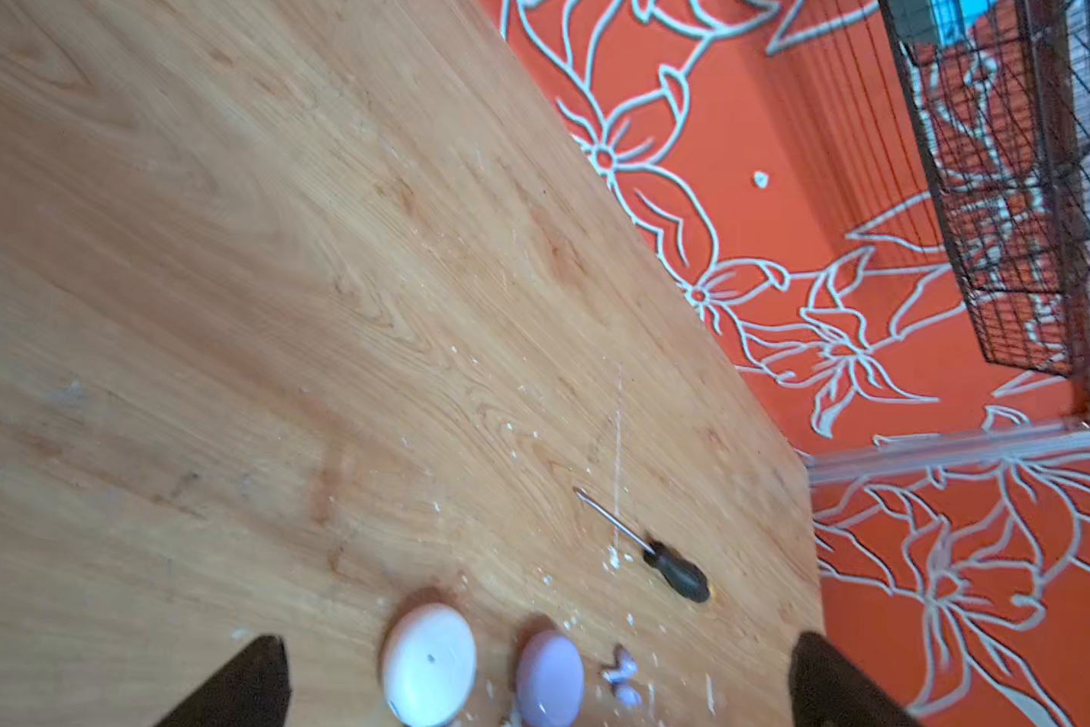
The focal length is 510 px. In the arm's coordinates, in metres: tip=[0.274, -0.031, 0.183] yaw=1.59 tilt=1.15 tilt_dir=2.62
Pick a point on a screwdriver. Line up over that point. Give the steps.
Screwdriver: pixel (682, 573)
Spot straight below the gripper: (194, 646)
Error right in the image ~ 0.361 m
Error up in the image ~ 0.040 m
Image right, in the arm's axes = (cos(yaw), sin(yaw)) = (cos(1.59), sin(1.59)) = (-0.019, 1.000)
Image up, in the arm's axes = (-sin(yaw), cos(yaw)) = (-1.000, -0.019)
Move = error right * image right + error up * image up = 0.361 * (-0.019, 1.000) + 0.040 * (-1.000, -0.019) = (-0.047, 0.360) m
Target = tip + move = (0.274, -0.031) + (-0.047, 0.360) = (0.227, 0.329) m
Distance to move = sqrt((-0.047)**2 + 0.360**2) = 0.363 m
Lined up to begin with (within 0.02 m)? 0.363 >= 0.02, so no
